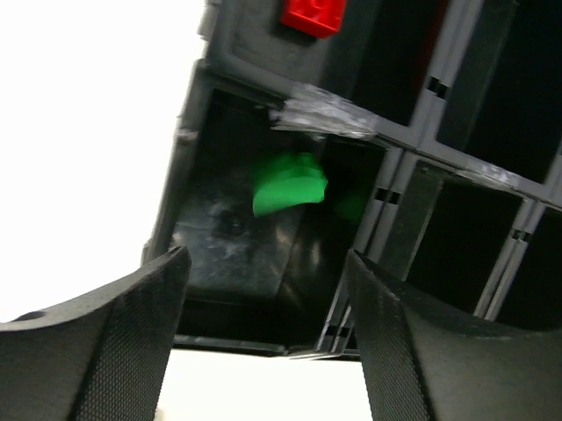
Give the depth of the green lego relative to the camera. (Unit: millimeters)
218 millimeters.

